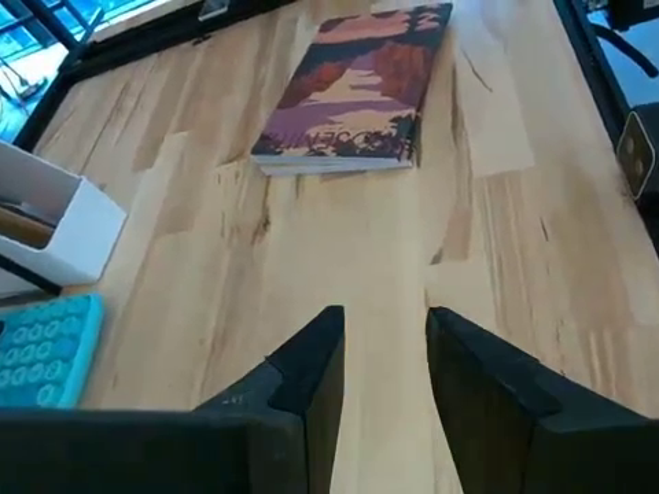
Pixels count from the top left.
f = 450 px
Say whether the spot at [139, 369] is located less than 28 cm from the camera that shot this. No.
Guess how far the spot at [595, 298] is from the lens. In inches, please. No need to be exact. 10 in.
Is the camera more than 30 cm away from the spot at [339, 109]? Yes.
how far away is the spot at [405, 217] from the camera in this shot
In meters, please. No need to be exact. 0.35 m.
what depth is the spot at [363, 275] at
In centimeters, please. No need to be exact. 33 cm.
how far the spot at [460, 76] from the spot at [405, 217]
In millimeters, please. 166 mm.
